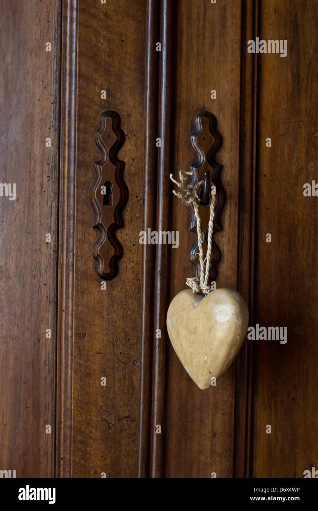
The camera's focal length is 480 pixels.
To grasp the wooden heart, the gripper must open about 7.2 centimetres.
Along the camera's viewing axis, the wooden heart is 43.4 centimetres out.
